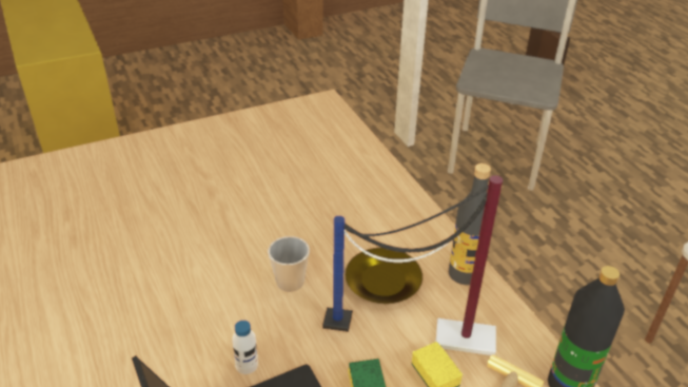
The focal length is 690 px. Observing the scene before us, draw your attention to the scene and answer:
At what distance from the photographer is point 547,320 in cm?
251.6

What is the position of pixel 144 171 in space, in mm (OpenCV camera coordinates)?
(-521, -58, 1835)

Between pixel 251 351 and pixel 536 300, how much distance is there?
158.0 centimetres

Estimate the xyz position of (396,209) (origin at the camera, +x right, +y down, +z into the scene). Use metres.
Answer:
(0.134, 0.040, 1.730)

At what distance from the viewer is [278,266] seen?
1449 millimetres

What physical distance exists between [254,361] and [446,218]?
622mm

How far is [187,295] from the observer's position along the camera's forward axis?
4.917 ft

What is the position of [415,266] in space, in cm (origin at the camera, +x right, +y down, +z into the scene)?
(16.3, 16.5, 155.0)

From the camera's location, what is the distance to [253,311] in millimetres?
1466

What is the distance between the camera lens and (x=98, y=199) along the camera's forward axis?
174.2cm

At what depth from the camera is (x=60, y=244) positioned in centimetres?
161.8

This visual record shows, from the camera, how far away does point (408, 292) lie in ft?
4.895

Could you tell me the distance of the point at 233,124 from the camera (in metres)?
2.013

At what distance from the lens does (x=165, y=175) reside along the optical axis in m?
1.822

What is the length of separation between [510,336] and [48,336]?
0.935 meters
